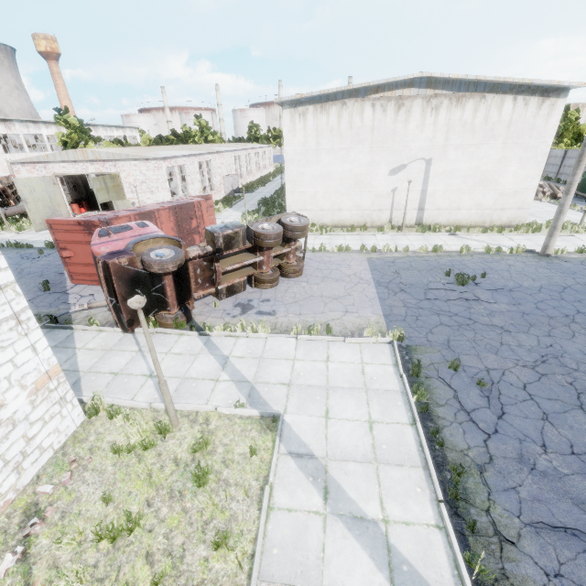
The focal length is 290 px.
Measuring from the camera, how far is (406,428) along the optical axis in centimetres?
660

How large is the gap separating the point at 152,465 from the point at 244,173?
43671mm

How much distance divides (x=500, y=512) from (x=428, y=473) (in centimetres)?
118

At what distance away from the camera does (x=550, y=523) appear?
4.84 metres

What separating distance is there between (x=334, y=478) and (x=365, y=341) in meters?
4.48

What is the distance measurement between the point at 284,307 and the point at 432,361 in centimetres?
554

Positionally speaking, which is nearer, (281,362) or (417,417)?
(417,417)

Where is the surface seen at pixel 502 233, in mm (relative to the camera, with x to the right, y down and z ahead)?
(13779, -3950, 19297)

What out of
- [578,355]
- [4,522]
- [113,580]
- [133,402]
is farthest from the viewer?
[578,355]

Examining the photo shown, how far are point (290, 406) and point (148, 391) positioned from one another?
385cm

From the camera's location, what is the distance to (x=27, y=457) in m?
5.75

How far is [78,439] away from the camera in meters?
6.61

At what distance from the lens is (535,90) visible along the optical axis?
16688 mm

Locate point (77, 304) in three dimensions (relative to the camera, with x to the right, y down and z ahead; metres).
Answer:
(-9.00, 0.48, 12.23)

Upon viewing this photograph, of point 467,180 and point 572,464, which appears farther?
point 467,180

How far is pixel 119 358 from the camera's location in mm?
9078

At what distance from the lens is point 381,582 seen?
430 centimetres

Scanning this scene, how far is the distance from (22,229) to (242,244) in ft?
75.1

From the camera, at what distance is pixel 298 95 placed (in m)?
17.6

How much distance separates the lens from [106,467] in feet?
19.7

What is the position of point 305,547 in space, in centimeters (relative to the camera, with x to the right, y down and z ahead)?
(20, 410, 472)

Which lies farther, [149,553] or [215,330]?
[215,330]

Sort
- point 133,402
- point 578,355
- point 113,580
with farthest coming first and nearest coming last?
point 578,355 > point 133,402 > point 113,580
